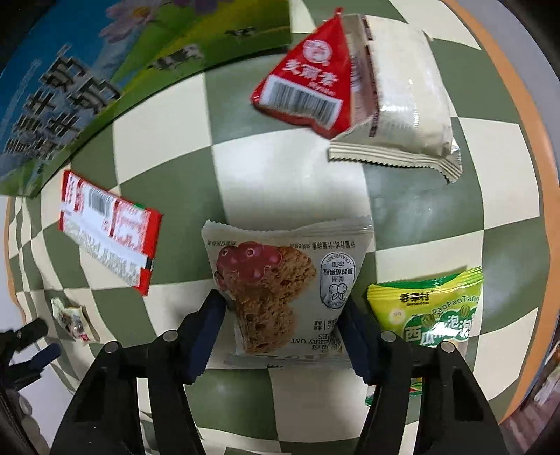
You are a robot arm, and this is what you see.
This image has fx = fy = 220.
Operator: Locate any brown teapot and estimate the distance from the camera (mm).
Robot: no brown teapot in view
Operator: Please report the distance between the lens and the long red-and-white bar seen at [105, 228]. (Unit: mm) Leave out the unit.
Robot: 128
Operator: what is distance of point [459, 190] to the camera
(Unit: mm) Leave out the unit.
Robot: 103
